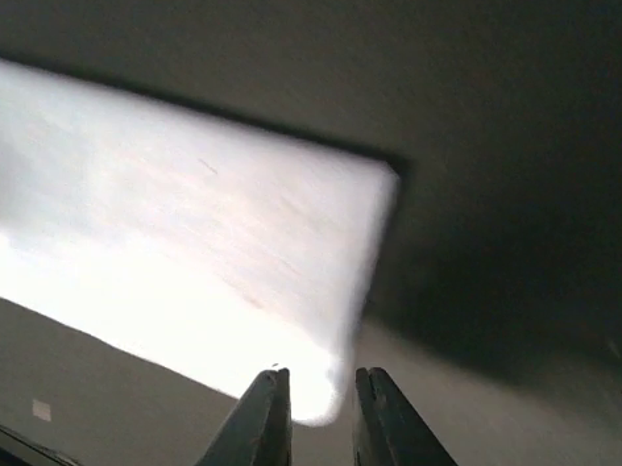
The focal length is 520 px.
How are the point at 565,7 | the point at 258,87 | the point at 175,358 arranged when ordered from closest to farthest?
the point at 565,7, the point at 258,87, the point at 175,358

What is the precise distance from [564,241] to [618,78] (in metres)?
0.031

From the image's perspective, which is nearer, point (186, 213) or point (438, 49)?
point (438, 49)

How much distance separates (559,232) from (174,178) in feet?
0.286

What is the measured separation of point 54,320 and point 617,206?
0.150m

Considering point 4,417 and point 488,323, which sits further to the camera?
point 4,417

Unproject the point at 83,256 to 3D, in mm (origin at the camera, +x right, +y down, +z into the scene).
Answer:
(-63, 6, 143)

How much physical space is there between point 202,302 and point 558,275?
8.3 cm

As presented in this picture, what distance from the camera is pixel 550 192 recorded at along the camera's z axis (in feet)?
0.326

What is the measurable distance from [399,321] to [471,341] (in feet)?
0.051

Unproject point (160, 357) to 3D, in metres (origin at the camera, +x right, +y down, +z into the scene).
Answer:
(-0.042, 0.034, 0.143)

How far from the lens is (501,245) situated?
0.105 m

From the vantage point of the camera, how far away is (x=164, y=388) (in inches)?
5.74

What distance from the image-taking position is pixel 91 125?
131mm

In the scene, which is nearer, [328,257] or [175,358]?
[328,257]

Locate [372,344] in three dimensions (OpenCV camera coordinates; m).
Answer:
(0.014, 0.026, 0.120)

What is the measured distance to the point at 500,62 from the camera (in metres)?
0.096

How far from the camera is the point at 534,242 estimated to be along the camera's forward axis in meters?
0.103

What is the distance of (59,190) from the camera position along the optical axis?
0.140 metres

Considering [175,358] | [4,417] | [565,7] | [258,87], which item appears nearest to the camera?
[565,7]

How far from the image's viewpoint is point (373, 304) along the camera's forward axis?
11.8 cm

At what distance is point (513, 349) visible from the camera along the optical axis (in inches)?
4.32
